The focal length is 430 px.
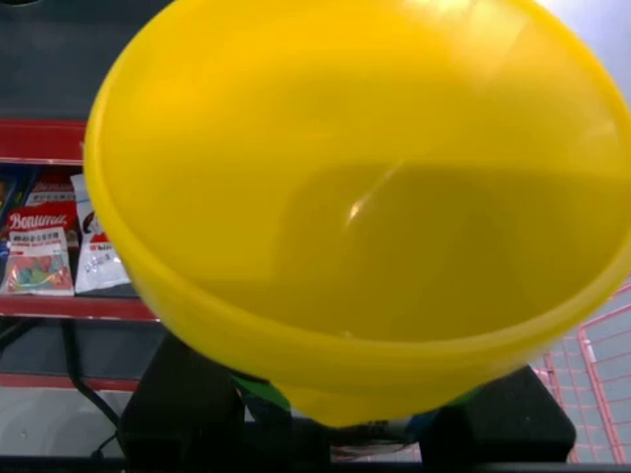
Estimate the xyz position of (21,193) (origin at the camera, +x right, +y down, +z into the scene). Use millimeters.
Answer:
(-549, -80, 759)

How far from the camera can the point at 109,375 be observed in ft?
3.29

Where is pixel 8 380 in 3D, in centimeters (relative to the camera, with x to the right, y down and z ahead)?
(-75.8, 35.6, 100.0)

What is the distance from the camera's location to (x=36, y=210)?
2.347 feet

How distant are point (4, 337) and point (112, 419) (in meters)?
0.33

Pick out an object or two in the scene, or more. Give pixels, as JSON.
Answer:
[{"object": "yellow-lidded can", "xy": [366, 197]}]

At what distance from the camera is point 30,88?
14.34 inches

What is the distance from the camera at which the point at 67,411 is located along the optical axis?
102.5 centimetres

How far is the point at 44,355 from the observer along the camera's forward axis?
1013mm

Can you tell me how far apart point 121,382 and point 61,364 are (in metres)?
0.16

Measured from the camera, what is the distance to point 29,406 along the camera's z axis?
1.02m

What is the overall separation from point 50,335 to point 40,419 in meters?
0.21

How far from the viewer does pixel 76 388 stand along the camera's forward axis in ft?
3.24

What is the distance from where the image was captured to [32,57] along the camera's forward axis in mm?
388

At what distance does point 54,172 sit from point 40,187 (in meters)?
0.05
